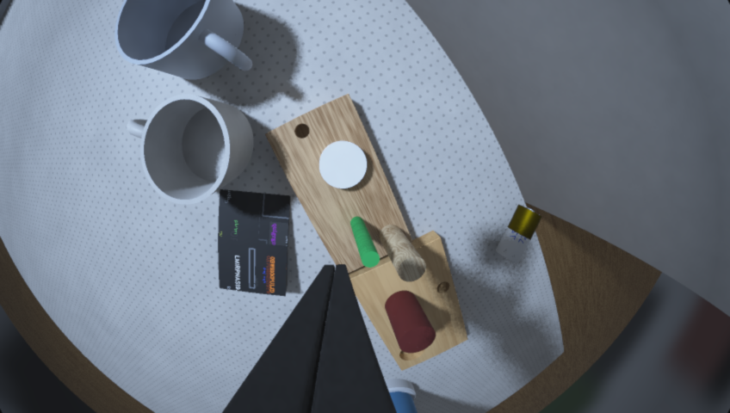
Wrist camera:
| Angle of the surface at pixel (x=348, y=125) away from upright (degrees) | 90° |
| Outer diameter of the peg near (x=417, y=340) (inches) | 1.4 inches |
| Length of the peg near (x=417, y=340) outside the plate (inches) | 2.2 inches |
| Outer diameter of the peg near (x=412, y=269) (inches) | 0.8 inches |
